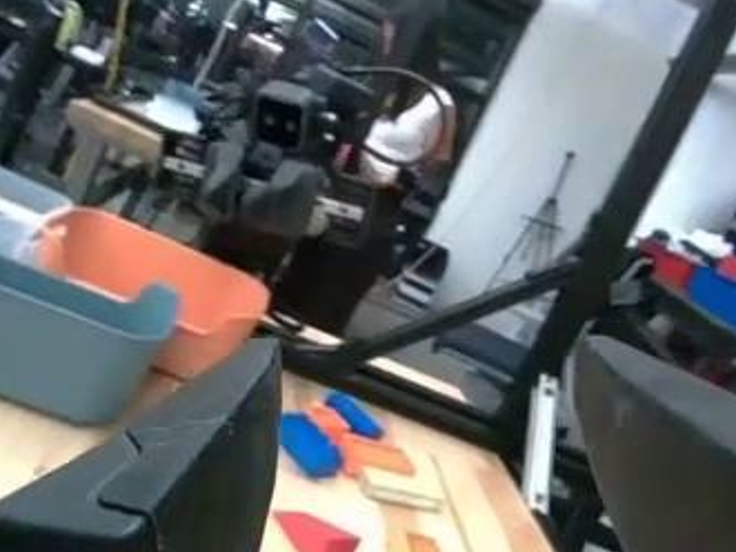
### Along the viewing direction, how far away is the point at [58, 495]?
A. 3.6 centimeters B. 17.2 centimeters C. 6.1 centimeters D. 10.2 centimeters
C.

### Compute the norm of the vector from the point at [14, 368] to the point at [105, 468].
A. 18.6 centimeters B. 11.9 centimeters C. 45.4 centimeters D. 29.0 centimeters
C.

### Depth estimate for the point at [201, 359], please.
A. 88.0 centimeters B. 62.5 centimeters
B.

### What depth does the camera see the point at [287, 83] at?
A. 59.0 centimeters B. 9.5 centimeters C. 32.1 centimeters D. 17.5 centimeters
A.

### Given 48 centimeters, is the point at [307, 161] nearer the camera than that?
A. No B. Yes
A.

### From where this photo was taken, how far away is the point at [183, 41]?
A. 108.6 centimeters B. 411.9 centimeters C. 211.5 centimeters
B.

